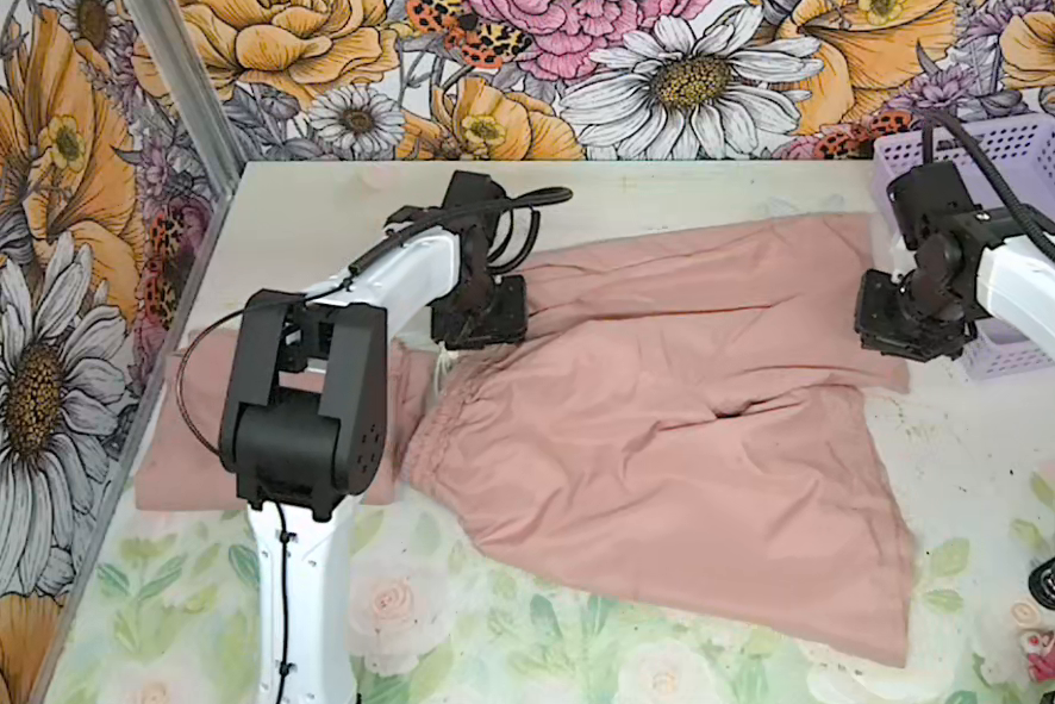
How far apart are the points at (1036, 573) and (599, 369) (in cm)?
47.2
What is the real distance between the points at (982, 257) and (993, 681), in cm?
42.6
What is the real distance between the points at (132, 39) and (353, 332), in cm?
67.1
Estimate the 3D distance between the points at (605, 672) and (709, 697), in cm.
9.6
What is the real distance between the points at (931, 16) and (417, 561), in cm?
85.1
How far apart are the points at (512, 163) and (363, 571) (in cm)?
58.0
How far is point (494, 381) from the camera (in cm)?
94.9
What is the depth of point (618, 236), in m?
1.182
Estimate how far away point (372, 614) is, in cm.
86.0
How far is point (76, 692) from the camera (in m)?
0.817
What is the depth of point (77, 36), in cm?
93.5
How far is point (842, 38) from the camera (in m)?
1.122
